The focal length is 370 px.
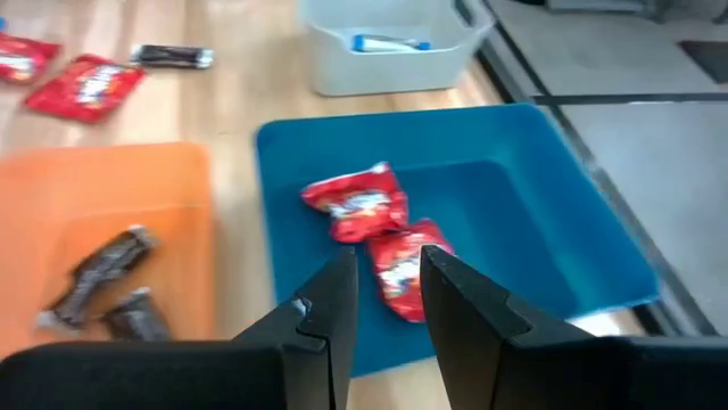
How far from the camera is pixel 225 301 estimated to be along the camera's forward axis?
26.5 cm

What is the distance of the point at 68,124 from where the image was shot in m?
0.33

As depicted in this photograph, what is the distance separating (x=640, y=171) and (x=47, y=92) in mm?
2014

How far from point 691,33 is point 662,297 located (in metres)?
3.16

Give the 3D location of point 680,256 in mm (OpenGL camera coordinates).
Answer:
(1219, -207, -1408)

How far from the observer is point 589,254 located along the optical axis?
29.6 cm

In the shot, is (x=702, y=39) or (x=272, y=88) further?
(x=702, y=39)

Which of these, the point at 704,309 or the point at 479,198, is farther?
the point at 704,309

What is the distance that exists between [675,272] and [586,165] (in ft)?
1.72

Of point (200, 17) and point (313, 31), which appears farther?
point (200, 17)

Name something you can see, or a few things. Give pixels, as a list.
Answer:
- clear bin (393, 46)

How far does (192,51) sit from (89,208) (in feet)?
0.67

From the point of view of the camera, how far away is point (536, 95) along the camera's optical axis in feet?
6.06

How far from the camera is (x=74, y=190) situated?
0.26m

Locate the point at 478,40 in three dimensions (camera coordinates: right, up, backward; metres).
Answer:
(0.120, 0.170, -0.386)

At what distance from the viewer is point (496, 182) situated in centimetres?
36.2

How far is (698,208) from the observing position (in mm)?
1561

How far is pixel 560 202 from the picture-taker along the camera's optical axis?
1.052 ft
